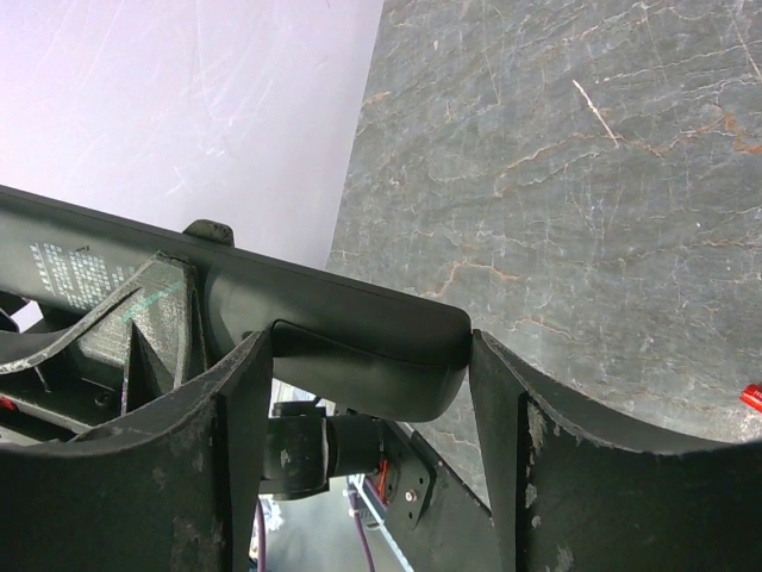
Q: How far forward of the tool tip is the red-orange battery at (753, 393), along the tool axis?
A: 0.019 metres
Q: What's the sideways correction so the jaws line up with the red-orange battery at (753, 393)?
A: Right by 0.184 metres
